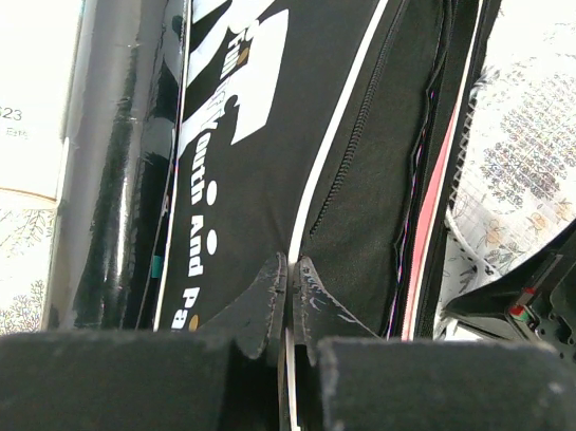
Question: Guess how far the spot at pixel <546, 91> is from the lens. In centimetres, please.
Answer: 37.3

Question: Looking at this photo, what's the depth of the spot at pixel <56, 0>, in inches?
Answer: 10.1

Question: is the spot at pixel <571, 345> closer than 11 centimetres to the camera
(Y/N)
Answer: N

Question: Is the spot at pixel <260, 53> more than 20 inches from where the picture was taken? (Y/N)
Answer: N

